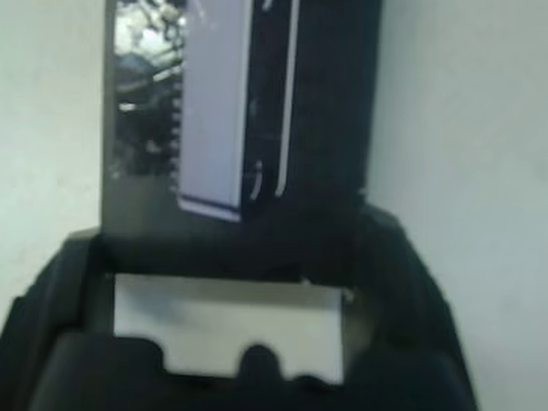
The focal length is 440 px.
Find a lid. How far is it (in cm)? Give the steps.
Position in the image: (237, 51)
Endpoints: (106, 81), (372, 92)
Size in pixels = sqrt((372 - 106)^2 + (92 - 81)^2) = 266 px
True size: about 5.8 cm
Depth = focal length * true size / size in pixels = 440 * 5.8 / 266 = 9.6 cm
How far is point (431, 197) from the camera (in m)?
0.12
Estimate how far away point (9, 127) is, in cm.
12.1
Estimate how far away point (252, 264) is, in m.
0.10
